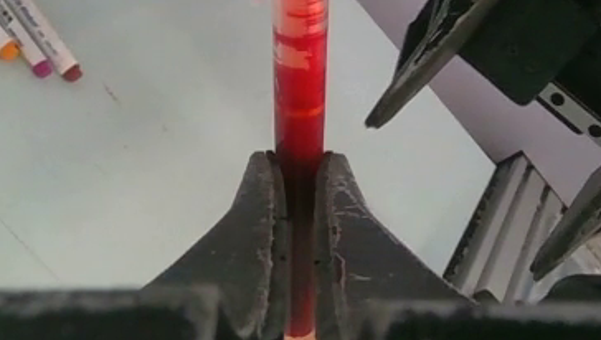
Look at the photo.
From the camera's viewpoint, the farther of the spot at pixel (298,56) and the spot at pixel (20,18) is the spot at pixel (20,18).
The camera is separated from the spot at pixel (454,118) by 0.717m.
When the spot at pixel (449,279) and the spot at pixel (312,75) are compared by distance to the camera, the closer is the spot at pixel (312,75).
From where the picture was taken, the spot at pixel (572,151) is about 0.738m away.
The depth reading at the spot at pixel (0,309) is 0.036m.
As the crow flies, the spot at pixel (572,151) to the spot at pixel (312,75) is 0.674m.
